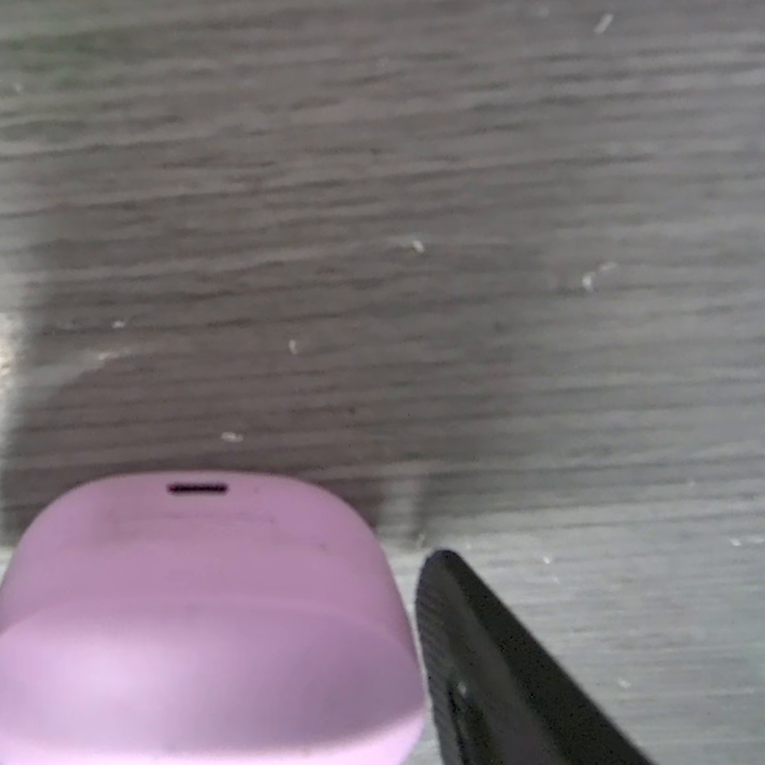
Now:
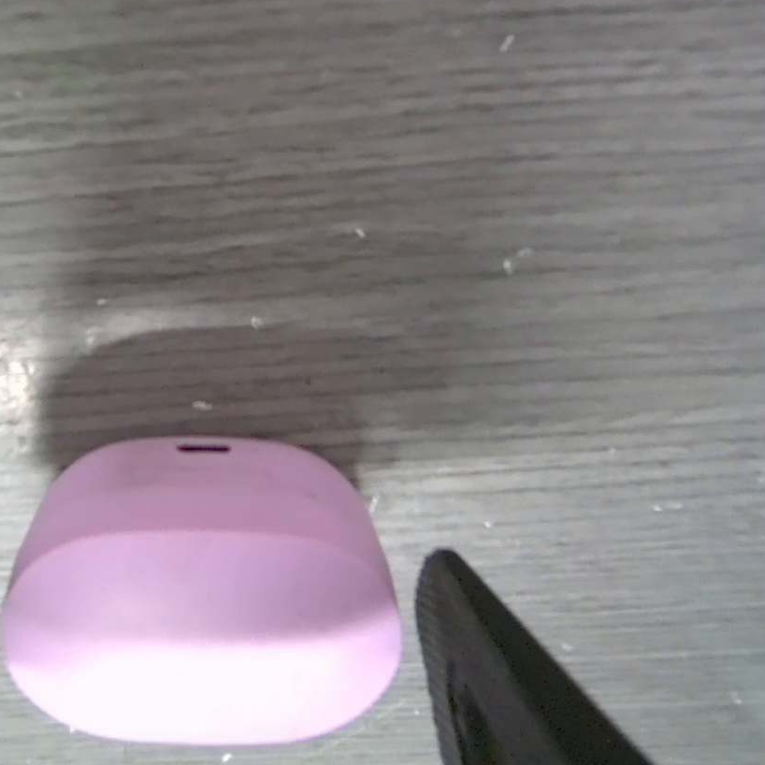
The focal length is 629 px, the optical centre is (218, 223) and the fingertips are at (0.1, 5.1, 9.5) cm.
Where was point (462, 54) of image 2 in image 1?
[549, 37]
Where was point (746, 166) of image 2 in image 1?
out of view
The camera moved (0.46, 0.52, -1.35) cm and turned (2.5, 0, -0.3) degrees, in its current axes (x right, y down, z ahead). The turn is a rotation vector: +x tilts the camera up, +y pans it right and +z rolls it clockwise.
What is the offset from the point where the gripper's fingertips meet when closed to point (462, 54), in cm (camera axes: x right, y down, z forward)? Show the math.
Match in image 1: (549, 37)
Lens distortion: small
Corrected for the turn = (549, 37) rotated by (-2.5, 0, 0.3) degrees = (546, 68)
Parallax in x = 546 − 462 = 84 px
Pixels from centre = 546 − 218 = 328 px
Depth = (focal length × move right − pixels from centre × move ahead) ÷ parallax = (629 × 0.46 − 328 × (-1.35)) ÷ 84 = (289.34 − (-442.8)) ÷ 84 = 732.14 ÷ 84 = 8.7 cm
Right of the camera = (x − centre x) × depth ÷ focal length = (462 − 218) × 8.7 ÷ 629 = 3.4 cm
Down from the camera = (y − centre y) × depth ÷ focal length = (54 − 223) × 8.7 ÷ 629 = -2.3 cm
Offset = (right, down, depth) − fingertips = (3.4, -2.3, 8.7) − (0.1, 5.1, 9.5) = (3.3, -7.4, -0.8) cm
Would the fingertips close on that exact spot? no
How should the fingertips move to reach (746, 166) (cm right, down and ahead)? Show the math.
Match in image 1: out of view, so can't triangulate
Estimated depth ≈ 9.2 cm
Right of the camera = (x − centre x) × depth ÷ focal length = (746 − 218) × 9.2 ÷ 629 = 7.7 cm
Down from the camera = (y − centre y) × depth ÷ focal length = (166 − 223) × 9.2 ÷ 629 = -0.8 cm
Offset = (right, down, depth) − fingertips = (7.7, -0.8, 9.2) − (0.1, 5.1, 9.5) = (7.6, -5.9, -0.3) cm
Would the fingertips close on that exact spot? no
